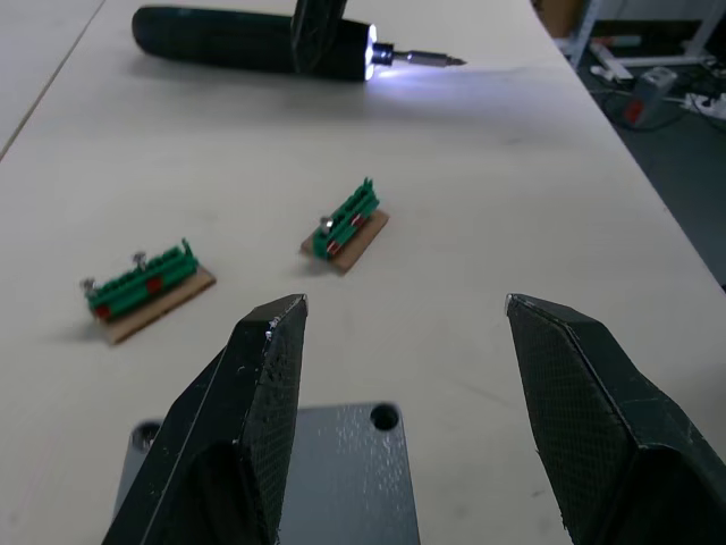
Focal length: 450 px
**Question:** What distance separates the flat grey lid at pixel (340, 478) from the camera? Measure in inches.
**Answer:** 4.3

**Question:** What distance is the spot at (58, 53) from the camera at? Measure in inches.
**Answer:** 13.0

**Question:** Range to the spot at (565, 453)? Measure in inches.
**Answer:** 2.8

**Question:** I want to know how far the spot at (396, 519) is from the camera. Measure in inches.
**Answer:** 4.1

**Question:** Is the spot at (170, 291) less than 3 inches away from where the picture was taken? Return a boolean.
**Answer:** false

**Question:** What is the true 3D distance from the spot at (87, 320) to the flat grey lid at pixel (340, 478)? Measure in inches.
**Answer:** 6.0

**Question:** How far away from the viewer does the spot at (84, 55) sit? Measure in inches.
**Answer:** 13.0

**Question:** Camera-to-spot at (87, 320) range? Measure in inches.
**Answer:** 7.9

